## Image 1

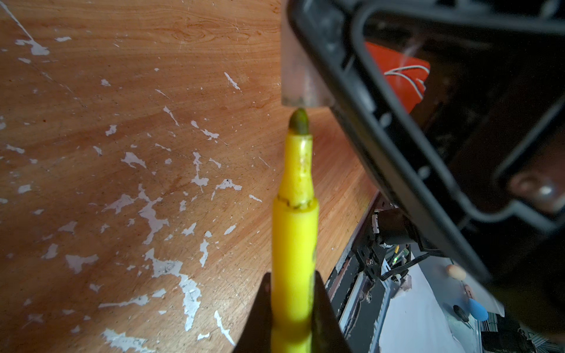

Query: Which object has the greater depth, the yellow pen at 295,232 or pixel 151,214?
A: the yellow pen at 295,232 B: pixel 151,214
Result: B
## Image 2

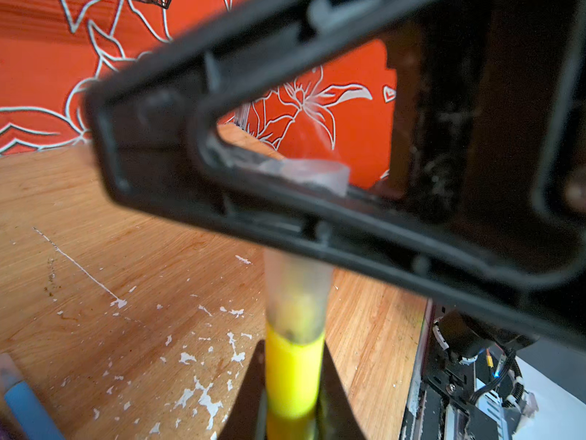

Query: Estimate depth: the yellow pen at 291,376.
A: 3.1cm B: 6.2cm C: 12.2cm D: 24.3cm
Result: B
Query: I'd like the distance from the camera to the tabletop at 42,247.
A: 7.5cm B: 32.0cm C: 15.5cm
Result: B
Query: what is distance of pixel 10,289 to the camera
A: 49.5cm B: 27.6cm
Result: B
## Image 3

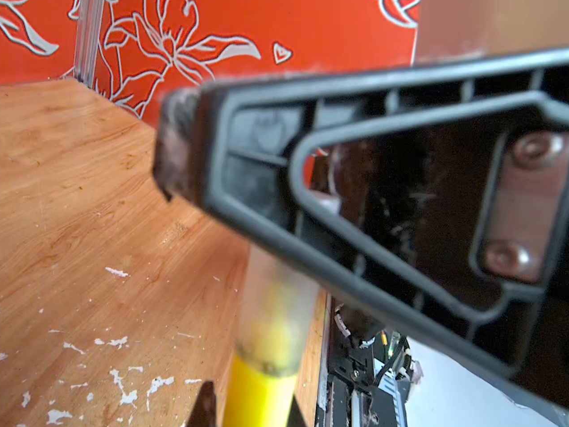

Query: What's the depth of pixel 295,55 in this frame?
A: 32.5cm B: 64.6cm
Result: B
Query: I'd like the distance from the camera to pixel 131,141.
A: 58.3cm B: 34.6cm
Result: A
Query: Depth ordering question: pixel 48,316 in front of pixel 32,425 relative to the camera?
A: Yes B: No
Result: B
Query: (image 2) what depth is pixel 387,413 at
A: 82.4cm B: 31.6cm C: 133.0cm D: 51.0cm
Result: B
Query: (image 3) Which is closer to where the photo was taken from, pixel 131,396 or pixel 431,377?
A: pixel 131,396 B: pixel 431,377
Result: A
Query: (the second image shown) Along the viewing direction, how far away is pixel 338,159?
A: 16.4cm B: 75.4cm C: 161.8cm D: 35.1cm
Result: B
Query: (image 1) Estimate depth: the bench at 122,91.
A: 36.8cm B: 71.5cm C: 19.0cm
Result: C
